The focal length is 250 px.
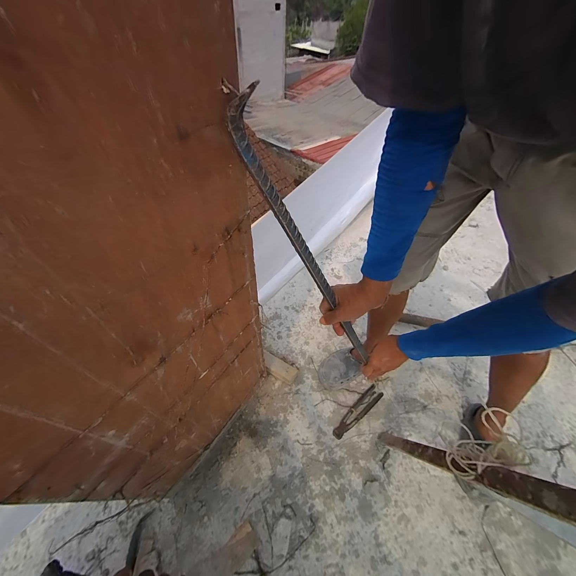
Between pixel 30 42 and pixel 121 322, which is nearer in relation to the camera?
pixel 30 42

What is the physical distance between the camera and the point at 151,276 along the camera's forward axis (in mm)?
270

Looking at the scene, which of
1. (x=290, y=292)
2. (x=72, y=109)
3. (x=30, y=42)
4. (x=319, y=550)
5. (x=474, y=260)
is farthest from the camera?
(x=474, y=260)

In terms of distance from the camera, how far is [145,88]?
0.185 metres

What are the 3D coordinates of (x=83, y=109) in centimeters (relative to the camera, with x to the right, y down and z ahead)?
(-13.5, -11.8, 16.2)

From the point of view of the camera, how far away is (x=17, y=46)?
0.130 m

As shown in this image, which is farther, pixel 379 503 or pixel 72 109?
pixel 379 503

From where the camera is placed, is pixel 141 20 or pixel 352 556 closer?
pixel 141 20

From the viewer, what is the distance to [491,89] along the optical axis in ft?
0.743

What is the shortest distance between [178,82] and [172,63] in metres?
0.012

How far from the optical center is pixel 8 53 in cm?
12.9

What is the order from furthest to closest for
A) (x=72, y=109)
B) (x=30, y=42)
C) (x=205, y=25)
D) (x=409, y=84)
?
(x=409, y=84)
(x=205, y=25)
(x=72, y=109)
(x=30, y=42)

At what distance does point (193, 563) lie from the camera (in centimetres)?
58.6

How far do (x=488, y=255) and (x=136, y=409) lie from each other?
1628mm

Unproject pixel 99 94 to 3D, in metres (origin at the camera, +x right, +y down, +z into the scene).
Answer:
(-0.127, -0.130, 0.165)

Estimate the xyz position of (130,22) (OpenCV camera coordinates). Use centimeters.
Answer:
(-10.3, -17.3, 16.0)

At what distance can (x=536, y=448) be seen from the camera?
75.3cm

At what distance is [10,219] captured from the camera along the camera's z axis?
0.159m

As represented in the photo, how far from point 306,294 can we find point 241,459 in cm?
64.7

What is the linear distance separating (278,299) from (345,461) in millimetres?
627

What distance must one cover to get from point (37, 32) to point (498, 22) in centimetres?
29.7

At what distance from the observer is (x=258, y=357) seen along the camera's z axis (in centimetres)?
67.8

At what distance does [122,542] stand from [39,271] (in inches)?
31.42
